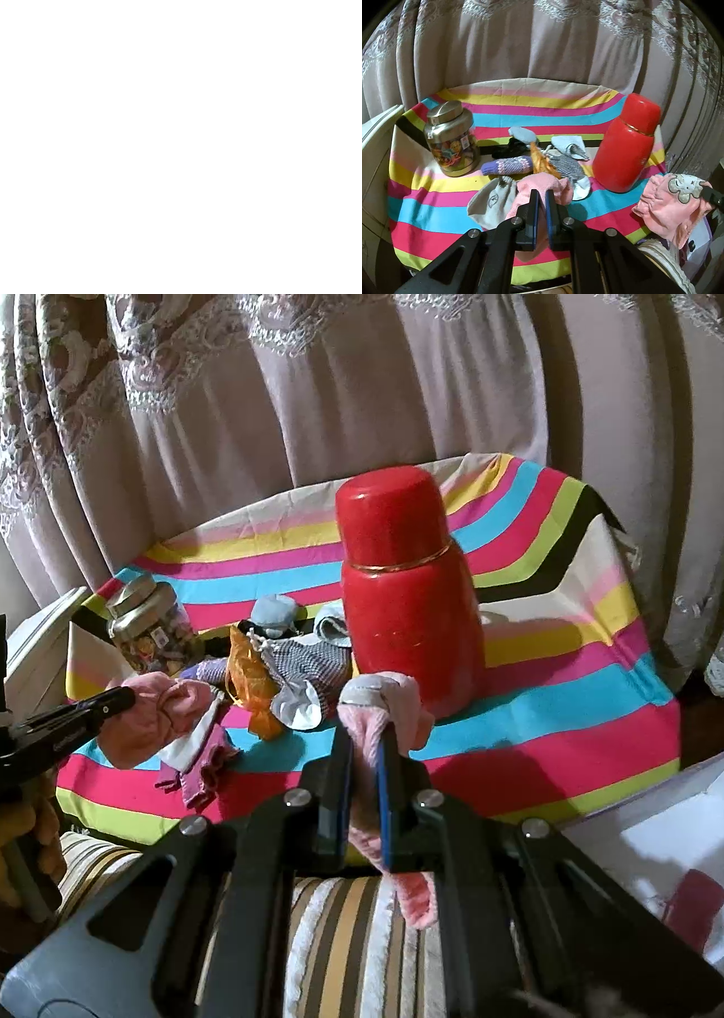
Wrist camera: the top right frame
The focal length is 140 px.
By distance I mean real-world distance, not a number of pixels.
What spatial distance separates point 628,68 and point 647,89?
0.165 meters

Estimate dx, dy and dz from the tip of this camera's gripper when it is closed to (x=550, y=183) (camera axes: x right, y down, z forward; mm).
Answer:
(10, -7, 10)

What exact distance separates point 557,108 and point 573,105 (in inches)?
3.20

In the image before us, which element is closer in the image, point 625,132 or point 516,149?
point 625,132

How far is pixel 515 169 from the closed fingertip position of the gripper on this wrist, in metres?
0.178

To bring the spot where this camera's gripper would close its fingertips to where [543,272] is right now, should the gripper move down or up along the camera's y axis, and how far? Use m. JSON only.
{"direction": "down", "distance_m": 0.162}

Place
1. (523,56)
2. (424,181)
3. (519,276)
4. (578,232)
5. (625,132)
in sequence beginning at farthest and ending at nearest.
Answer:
(523,56) → (424,181) → (625,132) → (519,276) → (578,232)

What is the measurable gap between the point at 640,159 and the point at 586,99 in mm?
457

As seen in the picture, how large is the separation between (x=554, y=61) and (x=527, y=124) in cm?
28.7

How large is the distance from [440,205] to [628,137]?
1.401 feet

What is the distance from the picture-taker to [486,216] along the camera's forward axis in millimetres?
230

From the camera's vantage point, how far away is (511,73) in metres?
0.487

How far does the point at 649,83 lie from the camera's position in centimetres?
47.7

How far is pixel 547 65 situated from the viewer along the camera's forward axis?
1.588ft

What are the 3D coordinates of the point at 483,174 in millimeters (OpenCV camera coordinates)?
(-125, 41, 290)

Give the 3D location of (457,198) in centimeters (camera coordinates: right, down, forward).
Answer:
(-19.1, 9.7, 26.9)

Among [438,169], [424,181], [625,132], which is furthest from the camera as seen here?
[438,169]

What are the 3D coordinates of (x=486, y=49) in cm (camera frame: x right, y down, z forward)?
(-19.8, -39.2, 37.2)

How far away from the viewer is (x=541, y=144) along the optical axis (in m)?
0.442

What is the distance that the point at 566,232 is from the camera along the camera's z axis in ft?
0.235

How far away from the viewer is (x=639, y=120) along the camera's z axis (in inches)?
8.27

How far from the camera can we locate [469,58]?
14.85 inches

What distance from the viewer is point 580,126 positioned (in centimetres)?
56.3

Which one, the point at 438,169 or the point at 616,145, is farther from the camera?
the point at 438,169

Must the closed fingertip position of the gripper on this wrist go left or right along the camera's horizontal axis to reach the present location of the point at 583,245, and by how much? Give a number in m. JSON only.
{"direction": "right", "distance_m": 0.022}

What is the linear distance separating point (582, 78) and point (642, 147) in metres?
0.485

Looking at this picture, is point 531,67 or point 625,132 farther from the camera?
point 531,67
